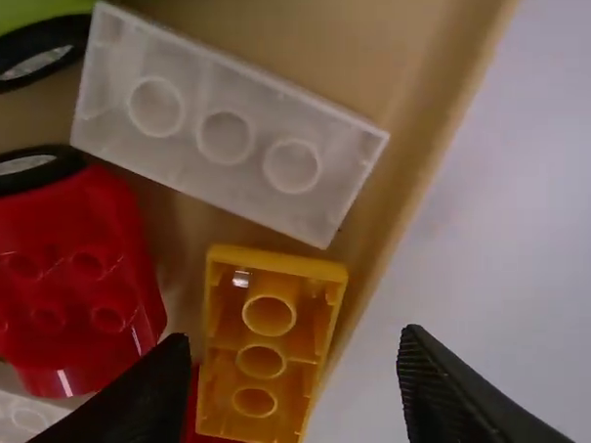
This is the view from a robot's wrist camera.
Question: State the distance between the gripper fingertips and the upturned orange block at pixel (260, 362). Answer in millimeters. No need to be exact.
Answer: 16

